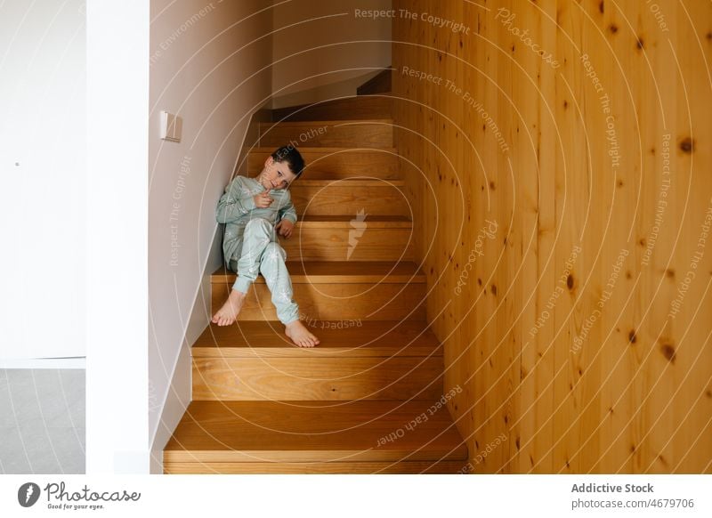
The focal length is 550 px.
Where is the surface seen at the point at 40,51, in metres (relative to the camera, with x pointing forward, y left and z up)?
(2.45, 1.41, 0.93)

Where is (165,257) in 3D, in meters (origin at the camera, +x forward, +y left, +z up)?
(1.35, 0.47, 0.00)

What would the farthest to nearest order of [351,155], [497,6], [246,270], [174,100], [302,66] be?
1. [302,66]
2. [351,155]
3. [246,270]
4. [174,100]
5. [497,6]

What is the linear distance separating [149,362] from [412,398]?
73 centimetres

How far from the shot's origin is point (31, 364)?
8.01 ft

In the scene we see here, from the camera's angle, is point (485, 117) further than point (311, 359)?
No

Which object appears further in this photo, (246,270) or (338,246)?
(338,246)

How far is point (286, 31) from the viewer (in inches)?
142

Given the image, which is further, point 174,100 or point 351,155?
point 351,155

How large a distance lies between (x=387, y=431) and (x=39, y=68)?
88.0 inches

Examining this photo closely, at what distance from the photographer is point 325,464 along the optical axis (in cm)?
130

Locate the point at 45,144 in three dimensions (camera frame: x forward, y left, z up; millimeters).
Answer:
(2463, 1391, 513)

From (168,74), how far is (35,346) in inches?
69.1

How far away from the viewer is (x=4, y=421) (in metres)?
1.80

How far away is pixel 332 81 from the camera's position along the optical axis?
3.62 metres

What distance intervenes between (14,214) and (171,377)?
1599 mm

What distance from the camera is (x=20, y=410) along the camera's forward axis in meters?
1.90

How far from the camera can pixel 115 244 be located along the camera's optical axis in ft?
3.93

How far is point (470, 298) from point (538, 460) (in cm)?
48

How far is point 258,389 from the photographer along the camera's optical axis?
155 cm

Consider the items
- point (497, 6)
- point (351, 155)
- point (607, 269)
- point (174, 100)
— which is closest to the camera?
point (607, 269)

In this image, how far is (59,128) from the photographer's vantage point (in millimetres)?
2482

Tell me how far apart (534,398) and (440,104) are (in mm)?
1043
